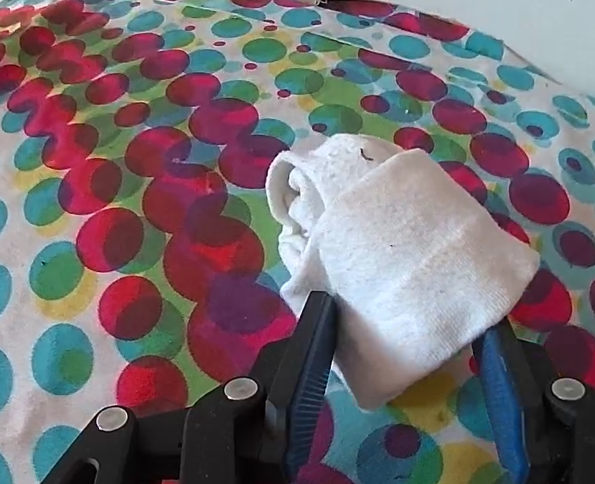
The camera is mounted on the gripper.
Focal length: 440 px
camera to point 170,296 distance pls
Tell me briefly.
Looks like 0.144m.

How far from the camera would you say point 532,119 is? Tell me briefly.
0.203m.

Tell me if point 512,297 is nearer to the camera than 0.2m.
yes

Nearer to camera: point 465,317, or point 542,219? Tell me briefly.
Pretty sure it's point 465,317.

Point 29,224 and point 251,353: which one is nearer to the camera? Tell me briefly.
Point 251,353 sits closer.

